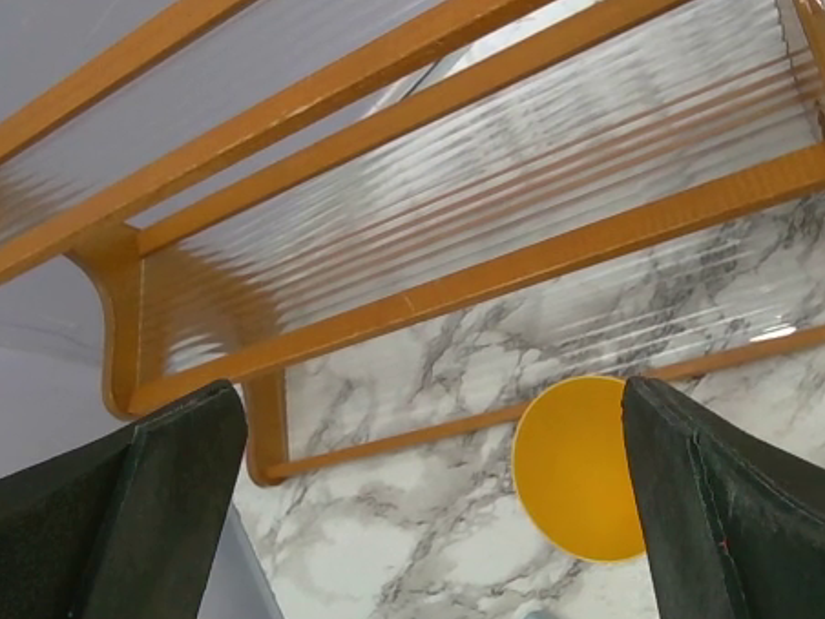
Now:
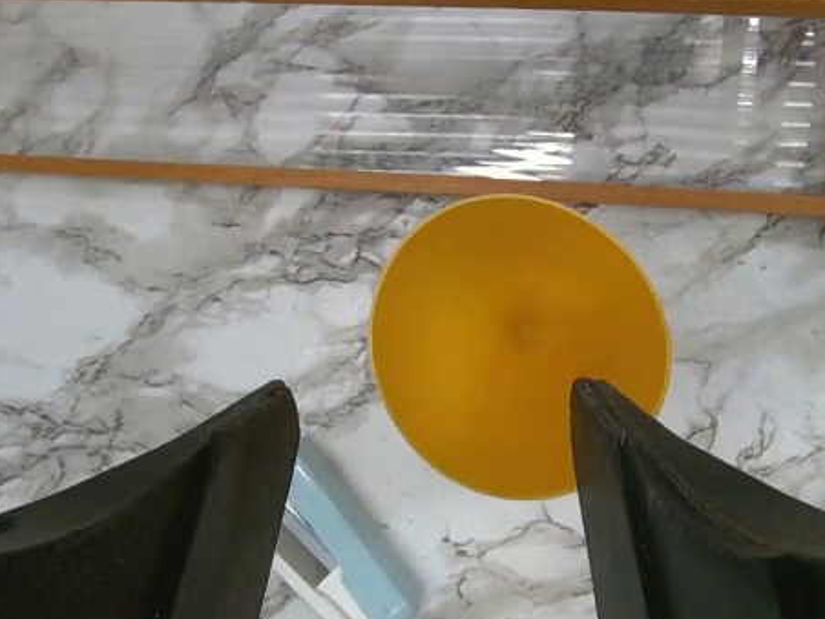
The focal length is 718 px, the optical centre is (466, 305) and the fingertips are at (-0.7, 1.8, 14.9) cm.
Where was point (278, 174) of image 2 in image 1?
[479, 418]
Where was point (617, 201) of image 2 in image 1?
[718, 367]
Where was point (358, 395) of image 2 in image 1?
[573, 566]
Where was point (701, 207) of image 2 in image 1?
[783, 351]
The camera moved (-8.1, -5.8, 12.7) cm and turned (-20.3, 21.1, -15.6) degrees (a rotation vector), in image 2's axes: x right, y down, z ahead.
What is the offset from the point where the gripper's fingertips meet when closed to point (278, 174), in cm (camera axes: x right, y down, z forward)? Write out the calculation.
In image 1: (479, 418)
Lens distortion: small
Corrected for the turn = (479, 418) rotated by (20.3, -21.1, 15.6) degrees = (206, 120)
Parallax in x = 206 - 278 = -72 px
Pixels from centre = 206 - 466 = -260 px
Depth = (focal length * move right - pixels from centre * move ahead) / parallax = (718 * (-8.1) - (-260) * 12.7) / (-72) = (-5815.8 - (-3302)) / (-72) = -2513.8 / (-72) = 34.9 cm
Right of the camera = (x - centre x) * depth / focal length = (278 - 466) * 34.9 / 718 = -9.1 cm
Down from the camera = (y - centre y) * depth / focal length = (174 - 305) * 34.9 / 718 = -6.4 cm
From the fingertips = (right, down, depth) - fingertips = (-9.1, -6.4, 34.9) - (-0.7, 1.8, 14.9) = (-8.4, -8.2, 20.0) cm
Between the fingers? no
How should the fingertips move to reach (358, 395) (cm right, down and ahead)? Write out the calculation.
In image 1: (573, 566)
Lens distortion: small
Corrected for the turn = (573, 566) rotated by (20.3, -21.1, 15.6) degrees = (269, 287)
Parallax in y = 287 - 395 = -108 px
Pixels from centre = 287 - 305 = -18 px
Depth = (focal length * move down - pixels from centre * move ahead) / parallax = (718 * (-5.8) - (-18) * 12.7) / (-108) = (-4164.4 - (-228.6)) / (-108) = -3935.8 / (-108) = 36.4 cm
Right of the camera = (x - centre x) * depth / focal length = (358 - 466) * 36.4 / 718 = -5.5 cm
Down from the camera = (y - centre y) * depth / focal length = (395 - 305) * 36.4 / 718 = 4.6 cm
From the fingertips = (right, down, depth) - fingertips = (-5.5, 4.6, 36.4) - (-0.7, 1.8, 14.9) = (-4.8, 2.8, 21.5) cm
Between the fingers? no
